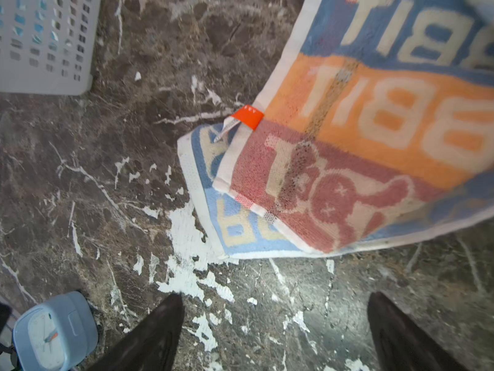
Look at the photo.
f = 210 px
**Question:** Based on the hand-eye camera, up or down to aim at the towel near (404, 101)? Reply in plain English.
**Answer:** Go up to aim at the towel near (404, 101).

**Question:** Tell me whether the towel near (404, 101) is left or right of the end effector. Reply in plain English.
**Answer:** I'd say right.

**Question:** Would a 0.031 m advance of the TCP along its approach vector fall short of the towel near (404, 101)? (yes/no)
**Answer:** Yes.

